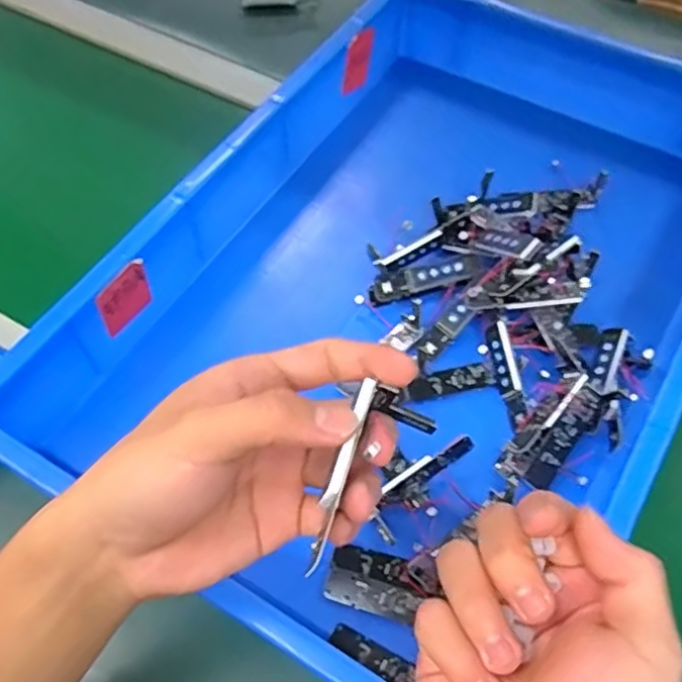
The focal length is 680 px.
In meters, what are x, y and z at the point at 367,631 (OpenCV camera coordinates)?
(0.015, 0.171, 0.381)

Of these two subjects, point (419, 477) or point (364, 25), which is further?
point (364, 25)

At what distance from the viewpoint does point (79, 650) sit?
262 millimetres

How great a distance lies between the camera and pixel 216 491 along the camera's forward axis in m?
0.240

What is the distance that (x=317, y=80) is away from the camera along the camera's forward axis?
23.23 inches

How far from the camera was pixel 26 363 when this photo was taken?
0.417 metres

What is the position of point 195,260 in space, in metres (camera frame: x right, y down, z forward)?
(-0.113, -0.061, 0.530)

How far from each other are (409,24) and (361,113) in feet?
0.323

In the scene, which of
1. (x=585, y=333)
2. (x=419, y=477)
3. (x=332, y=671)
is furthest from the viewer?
(x=585, y=333)

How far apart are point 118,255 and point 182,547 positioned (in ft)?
0.859

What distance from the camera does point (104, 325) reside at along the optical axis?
0.464 metres

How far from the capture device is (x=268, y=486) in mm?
274

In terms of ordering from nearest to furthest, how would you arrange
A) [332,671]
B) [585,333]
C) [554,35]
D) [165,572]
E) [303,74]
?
1. [165,572]
2. [332,671]
3. [585,333]
4. [303,74]
5. [554,35]

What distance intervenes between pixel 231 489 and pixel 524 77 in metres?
0.543

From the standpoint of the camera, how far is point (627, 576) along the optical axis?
0.747 feet

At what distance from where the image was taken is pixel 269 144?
1.847ft

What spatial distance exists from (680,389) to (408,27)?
0.440m

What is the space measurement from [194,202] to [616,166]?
1.213 ft

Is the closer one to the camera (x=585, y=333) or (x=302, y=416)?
(x=302, y=416)

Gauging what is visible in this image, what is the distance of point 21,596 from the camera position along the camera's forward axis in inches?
10.01

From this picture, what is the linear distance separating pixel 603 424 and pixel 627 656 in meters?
0.259

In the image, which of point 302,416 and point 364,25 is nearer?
point 302,416

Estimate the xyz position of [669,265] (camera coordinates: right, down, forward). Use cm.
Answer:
(25.9, -5.8, 55.1)
